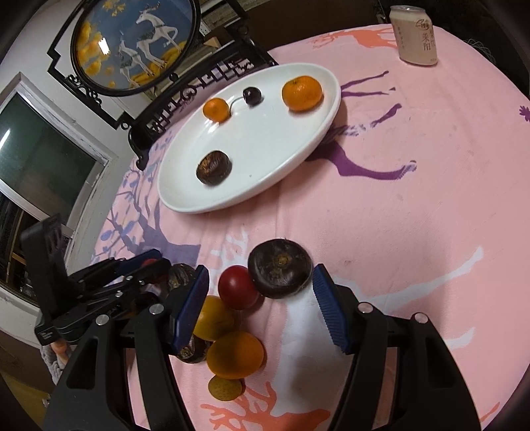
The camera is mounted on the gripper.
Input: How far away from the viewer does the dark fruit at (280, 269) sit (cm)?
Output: Estimated at 12.0 cm.
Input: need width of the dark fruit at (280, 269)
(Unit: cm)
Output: Probably around 4.0 cm.
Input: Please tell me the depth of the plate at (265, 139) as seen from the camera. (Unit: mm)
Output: Approximately 215 mm.
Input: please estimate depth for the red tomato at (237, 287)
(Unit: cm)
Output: Roughly 13.0 cm.
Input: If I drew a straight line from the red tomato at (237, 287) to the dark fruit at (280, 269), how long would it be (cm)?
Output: About 3.3 cm.
